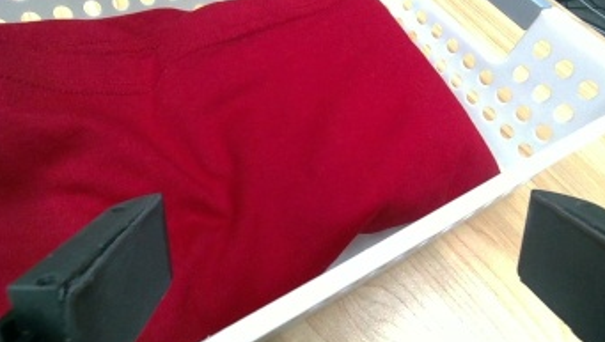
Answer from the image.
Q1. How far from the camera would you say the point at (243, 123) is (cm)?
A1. 17.0

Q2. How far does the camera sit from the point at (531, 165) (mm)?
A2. 129

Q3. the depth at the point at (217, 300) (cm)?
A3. 13.2

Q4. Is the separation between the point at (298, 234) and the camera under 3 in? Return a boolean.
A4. false

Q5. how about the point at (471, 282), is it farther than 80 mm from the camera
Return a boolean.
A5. true

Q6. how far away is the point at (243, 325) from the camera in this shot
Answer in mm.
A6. 91

